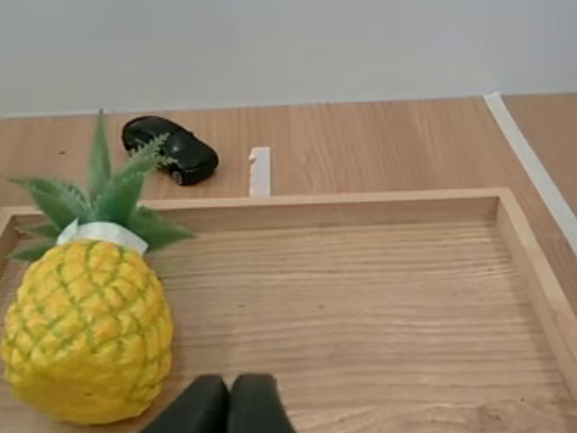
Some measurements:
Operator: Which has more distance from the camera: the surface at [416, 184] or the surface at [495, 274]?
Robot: The surface at [416, 184].
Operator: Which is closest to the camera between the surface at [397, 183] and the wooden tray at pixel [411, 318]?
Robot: The wooden tray at pixel [411, 318].
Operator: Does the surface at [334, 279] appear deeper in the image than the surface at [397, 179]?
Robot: No.
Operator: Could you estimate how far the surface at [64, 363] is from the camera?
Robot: Approximately 0.220 m.
